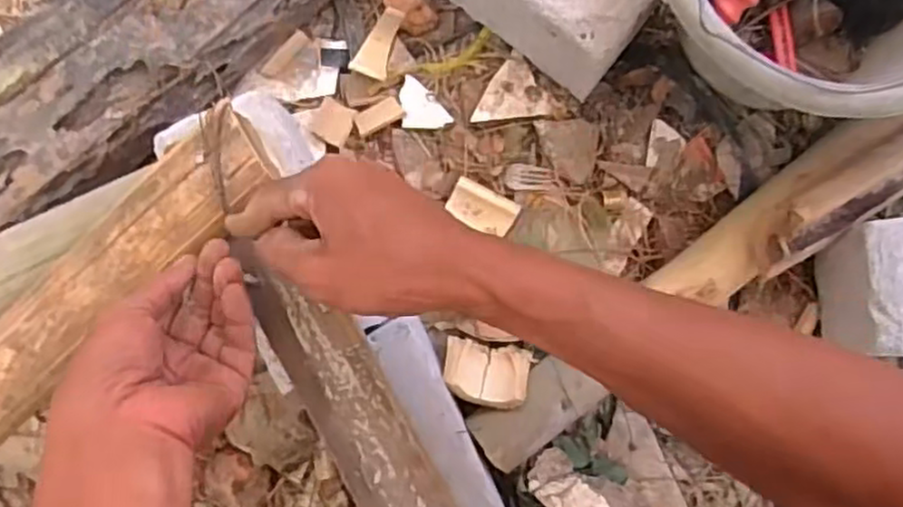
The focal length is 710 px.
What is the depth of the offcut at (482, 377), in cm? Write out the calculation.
Edges: (443, 366), (529, 379)
Actual size: about 6.9 cm
Apparent size = sqrt((529 - 443)^2 + (379 - 366)^2) = 87 px
Depth = focal length * actual size / apparent size = 710 * 6.9 / 87 = 56.3 cm
